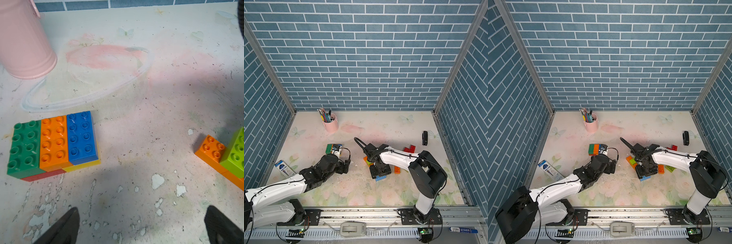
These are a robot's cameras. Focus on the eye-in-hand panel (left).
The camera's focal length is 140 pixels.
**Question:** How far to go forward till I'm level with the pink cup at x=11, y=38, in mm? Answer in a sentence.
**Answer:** Counting only the direction the gripper points, the pink cup at x=11, y=38 is ahead of the jaw tips by 179 mm.

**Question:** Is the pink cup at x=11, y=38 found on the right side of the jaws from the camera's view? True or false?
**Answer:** False.

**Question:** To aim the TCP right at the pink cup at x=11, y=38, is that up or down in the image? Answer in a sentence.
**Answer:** To be aimed dead at the pink cup at x=11, y=38, I should move in my camera view up.

